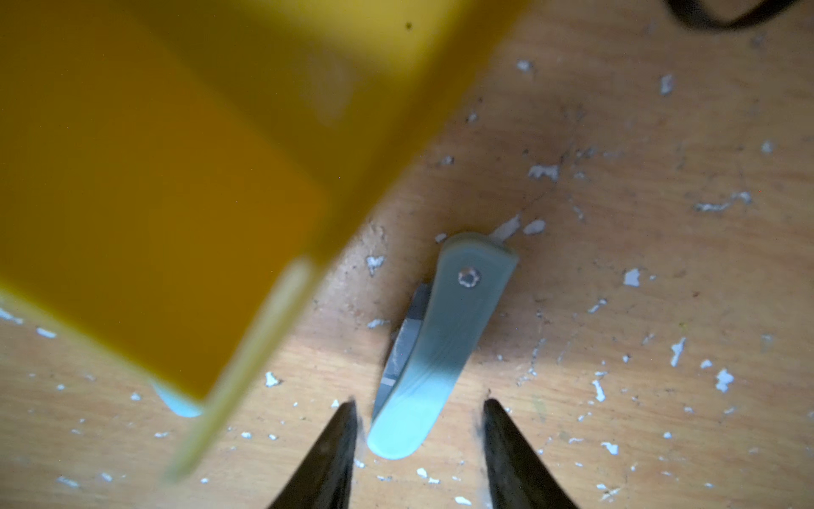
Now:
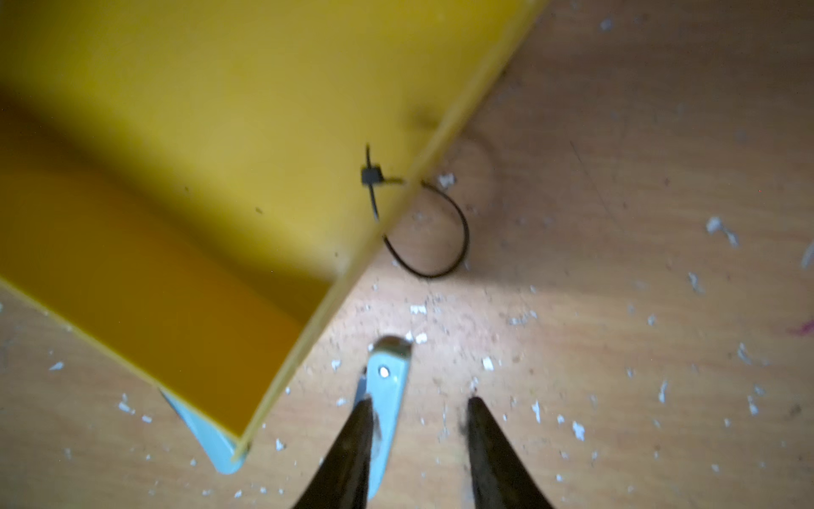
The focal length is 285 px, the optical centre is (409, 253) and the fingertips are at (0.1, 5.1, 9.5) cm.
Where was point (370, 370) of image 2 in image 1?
[442, 275]
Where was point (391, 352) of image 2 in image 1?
[483, 245]
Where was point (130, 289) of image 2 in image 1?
out of view
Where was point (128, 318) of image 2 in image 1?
out of view
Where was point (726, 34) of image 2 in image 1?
out of view
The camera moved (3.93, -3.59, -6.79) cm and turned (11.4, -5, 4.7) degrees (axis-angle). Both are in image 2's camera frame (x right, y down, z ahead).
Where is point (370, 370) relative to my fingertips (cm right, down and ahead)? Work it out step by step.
In image 1: (442, 275)
Lens distortion: small
Corrected for the turn = (442, 275) rotated by (-11.4, 5, -4.7) degrees = (473, 330)
Shift in x = 473 - 370 = 103 px
Pixels from centre = 473 - 409 = 64 px
Depth = (focal length * move right - pixels from centre * move ahead) / shift = (285 * 3.93 - 64 * (-6.79)) / 103 = (1120.05 - (-434.56)) / 103 = 1554.61 / 103 = 15.1 cm
Right of the camera: about -2.1 cm
Down from the camera: about 5.8 cm
From the fingertips = (right, down, depth) - fingertips = (-2.1, 5.8, 15.1) - (0.1, 5.1, 9.5) = (-2.2, 0.7, 5.6) cm
Would the fingertips close on that exact spot? no
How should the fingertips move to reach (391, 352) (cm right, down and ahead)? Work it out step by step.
In image 1: (483, 245)
Lens distortion: small
Corrected for the turn = (483, 245) rotated by (-11.4, 5, -4.7) degrees = (513, 295)
Shift in x = 513 - 391 = 122 px
Pixels from centre = 513 - 409 = 104 px
Depth = (focal length * move right - pixels from centre * move ahead) / shift = (285 * 3.93 - 104 * (-6.79)) / 122 = (1120.05 - (-706.16)) / 122 = 1826.21 / 122 = 15.0 cm
Right of the camera: about -1.0 cm
Down from the camera: about 4.9 cm
From the fingertips = (right, down, depth) - fingertips = (-1.0, 4.9, 15.0) - (0.1, 5.1, 9.5) = (-1.1, -0.2, 5.5) cm
Would the fingertips close on that exact spot? no
